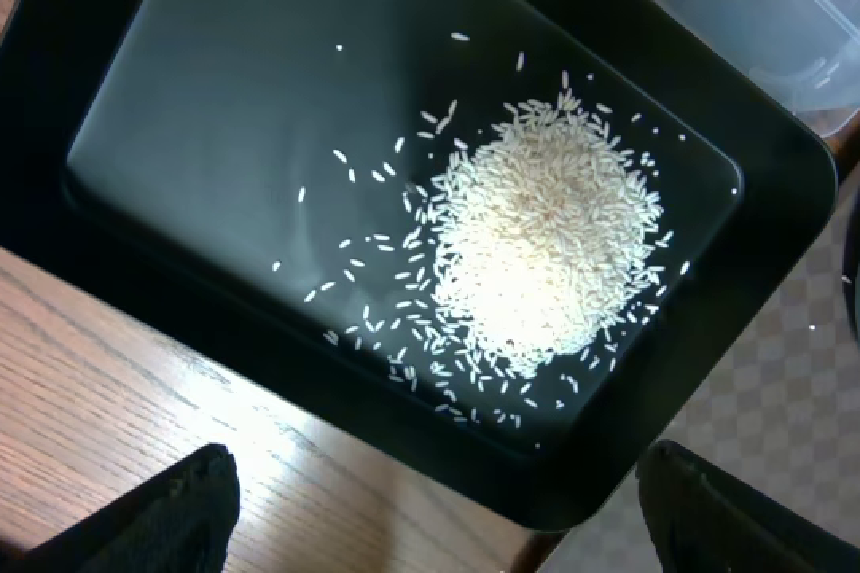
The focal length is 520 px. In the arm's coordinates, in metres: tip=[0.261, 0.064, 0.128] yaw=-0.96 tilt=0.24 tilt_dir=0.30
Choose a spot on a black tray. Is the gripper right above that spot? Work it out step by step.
Black tray: pixel (132, 188)
Going straight down, the gripper lands at: (411, 296)
Gap right in the picture ≈ -0.113 m
Gap up in the picture ≈ 0.046 m
Picture right, in the arm's axes = (cos(yaw), sin(yaw)) = (cos(-0.96), sin(-0.96)) = (0.574, -0.819)
Picture up, in the arm's axes = (-sin(yaw), cos(yaw)) = (0.819, 0.574)
Move = gap right · picture right + gap up · picture up = -0.113 · (0.574, -0.819) + 0.046 · (0.819, 0.574) = (-0.027, 0.119) m
New position = tip + move = (0.261, 0.064) + (-0.027, 0.119) = (0.234, 0.183) m
Distance to move = √((-0.027)² + 0.119²) = 0.122 m
Lined up (within 0.02 m)? 0.122 ≥ 0.02, so no
